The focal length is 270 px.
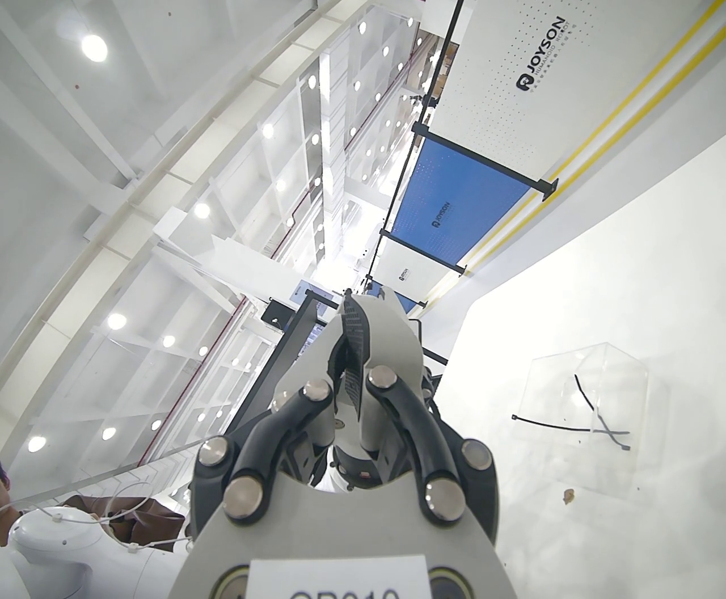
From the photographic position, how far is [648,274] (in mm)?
256

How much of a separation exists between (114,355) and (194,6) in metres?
3.379

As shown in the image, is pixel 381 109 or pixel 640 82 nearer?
pixel 640 82

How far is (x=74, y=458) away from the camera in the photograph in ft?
9.229

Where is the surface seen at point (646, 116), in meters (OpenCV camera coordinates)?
(1.285, -0.797, 1.108)

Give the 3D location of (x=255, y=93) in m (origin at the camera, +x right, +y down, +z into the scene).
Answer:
(-1.076, -2.044, 2.719)

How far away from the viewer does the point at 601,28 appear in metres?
1.042

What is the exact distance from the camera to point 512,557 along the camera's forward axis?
9.68 inches

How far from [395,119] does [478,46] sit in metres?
4.278

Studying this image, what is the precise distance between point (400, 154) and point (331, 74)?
2053 millimetres

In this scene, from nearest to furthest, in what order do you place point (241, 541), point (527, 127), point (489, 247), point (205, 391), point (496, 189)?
1. point (241, 541)
2. point (527, 127)
3. point (496, 189)
4. point (489, 247)
5. point (205, 391)

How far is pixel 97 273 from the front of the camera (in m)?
2.072

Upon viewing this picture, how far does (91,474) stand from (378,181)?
6.013 metres

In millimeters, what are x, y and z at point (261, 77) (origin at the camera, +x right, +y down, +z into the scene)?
(-1051, -2287, 2794)

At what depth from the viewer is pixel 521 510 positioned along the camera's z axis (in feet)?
0.879

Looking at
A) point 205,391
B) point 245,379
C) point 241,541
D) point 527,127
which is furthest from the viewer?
point 245,379

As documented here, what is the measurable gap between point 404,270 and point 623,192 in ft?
7.778

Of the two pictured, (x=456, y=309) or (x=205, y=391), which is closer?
(x=456, y=309)

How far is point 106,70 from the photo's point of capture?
1.826 m

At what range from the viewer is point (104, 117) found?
6.459ft

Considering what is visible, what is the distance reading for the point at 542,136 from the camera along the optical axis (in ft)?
4.962

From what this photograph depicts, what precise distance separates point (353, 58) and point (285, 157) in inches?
67.18
